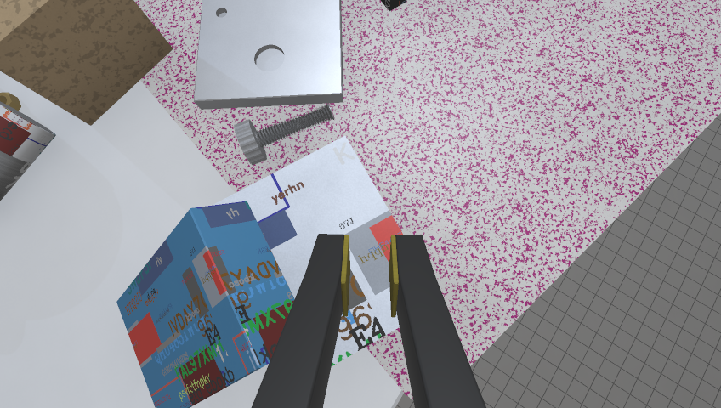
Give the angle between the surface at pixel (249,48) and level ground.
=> 0°
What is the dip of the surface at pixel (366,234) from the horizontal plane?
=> 0°
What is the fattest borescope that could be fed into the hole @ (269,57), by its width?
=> 2 centimeters
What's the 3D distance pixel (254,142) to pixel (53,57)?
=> 11 centimeters
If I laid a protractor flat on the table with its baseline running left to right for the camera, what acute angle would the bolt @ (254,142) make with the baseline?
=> 22°
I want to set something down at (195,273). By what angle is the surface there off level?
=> 39°
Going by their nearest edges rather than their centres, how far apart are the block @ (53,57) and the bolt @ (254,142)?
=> 8 centimeters
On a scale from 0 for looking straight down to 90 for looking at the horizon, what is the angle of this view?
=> 14°
